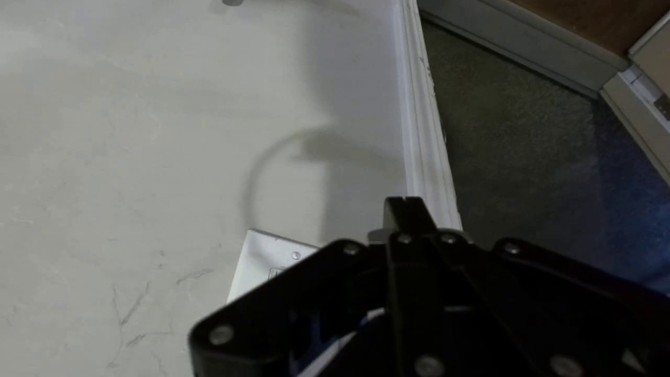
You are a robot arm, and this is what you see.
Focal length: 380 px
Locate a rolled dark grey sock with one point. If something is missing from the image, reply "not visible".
not visible
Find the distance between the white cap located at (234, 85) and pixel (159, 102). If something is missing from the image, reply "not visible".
not visible
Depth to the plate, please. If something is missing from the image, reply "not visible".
about 0.29 m
